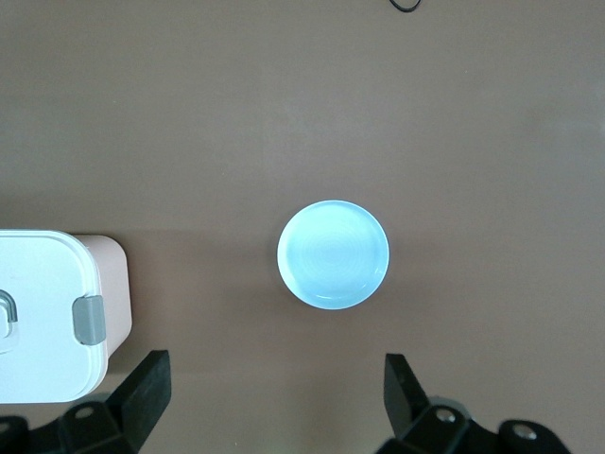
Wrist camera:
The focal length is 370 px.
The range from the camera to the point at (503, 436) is 9.8 centimeters.
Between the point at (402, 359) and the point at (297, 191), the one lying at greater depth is the point at (297, 191).
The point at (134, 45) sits 59.0 centimeters from the camera.
